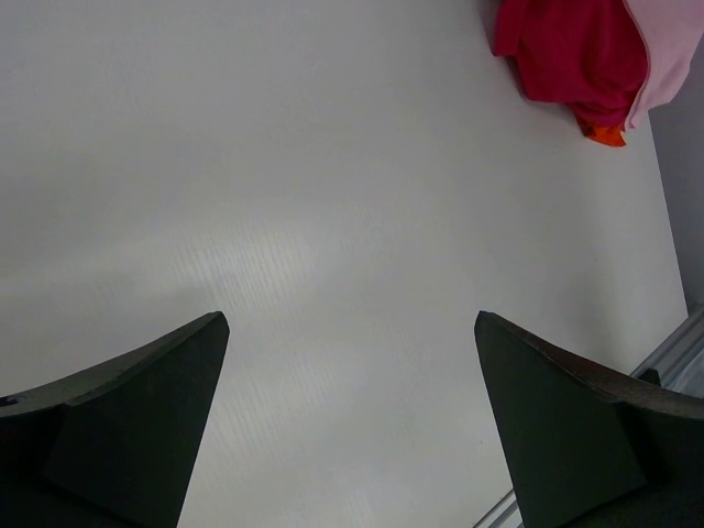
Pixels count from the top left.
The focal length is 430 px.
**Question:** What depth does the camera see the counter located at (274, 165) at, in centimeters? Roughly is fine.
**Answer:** approx. 34 centimeters

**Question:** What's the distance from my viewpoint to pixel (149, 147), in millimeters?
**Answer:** approx. 299 millimeters

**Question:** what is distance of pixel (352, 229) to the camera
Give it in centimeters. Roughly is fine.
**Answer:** approx. 38 centimeters

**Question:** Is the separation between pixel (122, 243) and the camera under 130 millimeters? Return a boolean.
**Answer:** false

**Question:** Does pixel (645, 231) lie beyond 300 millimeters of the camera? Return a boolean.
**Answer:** true

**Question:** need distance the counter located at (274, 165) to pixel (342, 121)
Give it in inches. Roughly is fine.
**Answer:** approx. 3 inches

